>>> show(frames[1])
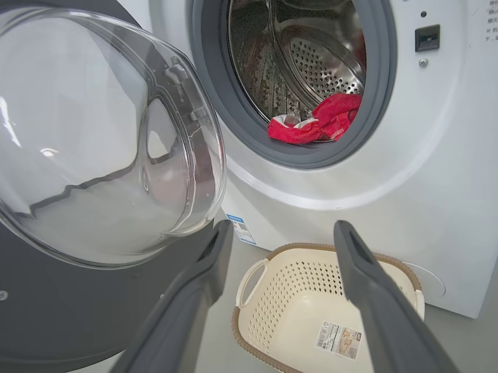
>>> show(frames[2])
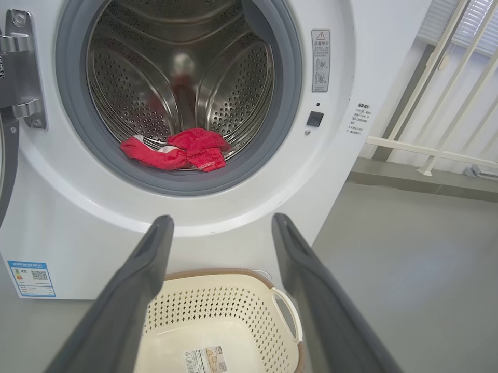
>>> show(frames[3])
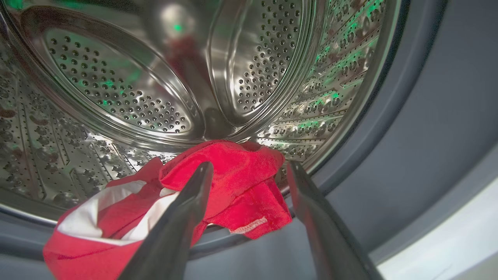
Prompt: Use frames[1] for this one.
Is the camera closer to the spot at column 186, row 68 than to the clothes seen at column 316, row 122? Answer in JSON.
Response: {"value": true}

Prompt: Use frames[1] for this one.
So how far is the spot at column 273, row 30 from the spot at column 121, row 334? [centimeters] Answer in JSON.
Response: {"value_cm": 76.3}

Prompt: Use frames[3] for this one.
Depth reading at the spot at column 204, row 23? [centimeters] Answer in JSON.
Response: {"value_cm": 31.9}

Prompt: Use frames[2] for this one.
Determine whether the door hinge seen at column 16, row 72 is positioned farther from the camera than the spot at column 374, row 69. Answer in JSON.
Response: {"value": false}

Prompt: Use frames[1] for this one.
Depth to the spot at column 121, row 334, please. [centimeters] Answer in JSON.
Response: {"value_cm": 27.4}

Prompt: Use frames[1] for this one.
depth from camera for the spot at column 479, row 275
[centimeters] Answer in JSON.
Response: {"value_cm": 32.8}

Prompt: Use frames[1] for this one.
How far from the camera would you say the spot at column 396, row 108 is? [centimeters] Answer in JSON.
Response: {"value_cm": 30.0}

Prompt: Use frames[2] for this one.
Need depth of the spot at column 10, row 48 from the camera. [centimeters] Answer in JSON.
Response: {"value_cm": 25.5}

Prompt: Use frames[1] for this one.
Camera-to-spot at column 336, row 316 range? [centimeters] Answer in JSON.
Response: {"value_cm": 50.6}

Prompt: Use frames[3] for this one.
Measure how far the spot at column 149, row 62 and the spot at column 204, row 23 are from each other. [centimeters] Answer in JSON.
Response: {"value_cm": 12.0}

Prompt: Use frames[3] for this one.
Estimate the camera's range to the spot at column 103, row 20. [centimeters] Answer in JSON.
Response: {"value_cm": 28.7}

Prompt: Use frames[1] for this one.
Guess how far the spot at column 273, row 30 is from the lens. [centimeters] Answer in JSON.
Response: {"value_cm": 71.9}

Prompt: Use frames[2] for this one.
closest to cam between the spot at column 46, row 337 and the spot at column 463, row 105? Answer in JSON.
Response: {"value": "spot at column 46, row 337"}

